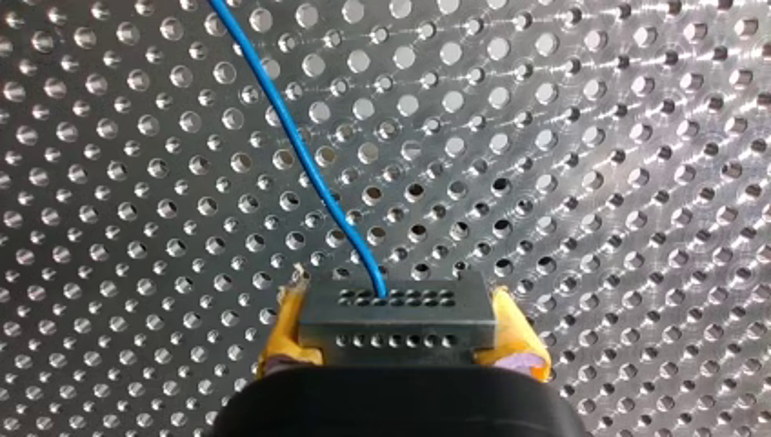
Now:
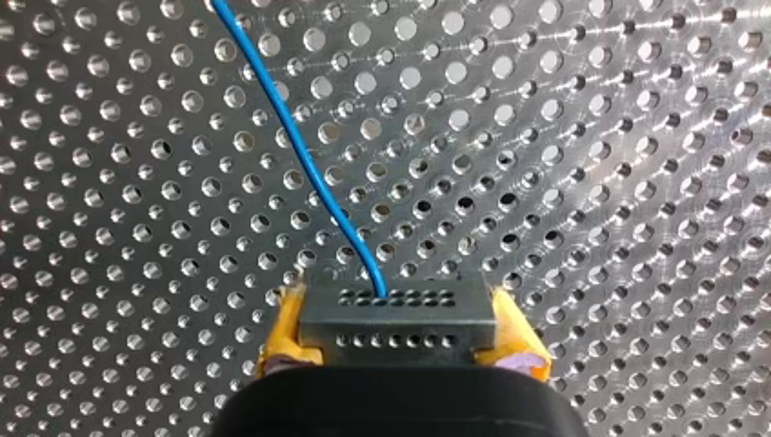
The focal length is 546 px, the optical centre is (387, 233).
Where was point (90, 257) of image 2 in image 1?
[83, 273]
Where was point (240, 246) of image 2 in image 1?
[235, 265]
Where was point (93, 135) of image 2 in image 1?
[90, 152]
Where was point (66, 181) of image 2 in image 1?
[61, 197]
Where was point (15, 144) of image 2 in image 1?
[10, 159]
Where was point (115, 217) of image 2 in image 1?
[110, 234]
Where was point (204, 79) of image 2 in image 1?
[203, 100]
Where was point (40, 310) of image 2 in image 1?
[32, 323]
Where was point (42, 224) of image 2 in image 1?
[36, 239]
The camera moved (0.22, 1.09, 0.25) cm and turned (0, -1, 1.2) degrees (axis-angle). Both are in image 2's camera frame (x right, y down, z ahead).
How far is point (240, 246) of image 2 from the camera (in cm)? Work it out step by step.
In image 1: (235, 265)
Lens distortion: small
Without the rotation = (235, 265) rotated by (0, 1, -1.2) degrees = (246, 268)
Parallax in y = 268 - 246 = 22 px
Pixels from centre = 268 - 233 = 35 px
Depth = (focal length × move down - pixels from centre × move ahead) / parallax = (546 × 1.09 - 35 × 0.25) / 22 = (595.14 - 8.75) / 22 = 586.39 / 22 = 26.7 cm
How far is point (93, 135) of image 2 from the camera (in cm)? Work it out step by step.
In image 1: (90, 152)
Lens distortion: small
Without the rotation = (90, 152) rotated by (0, 1, -1.2) degrees = (101, 159)
Parallax in y = 159 - 135 = 24 px
Pixels from centre = 159 - 233 = -74 px
Depth = (focal length × move down - pixels from centre × move ahead) / parallax = (546 × 1.09 - (-74) × 0.25) / 24 = (595.14 - (-18.5)) / 24 = 613.64 / 24 = 25.6 cm
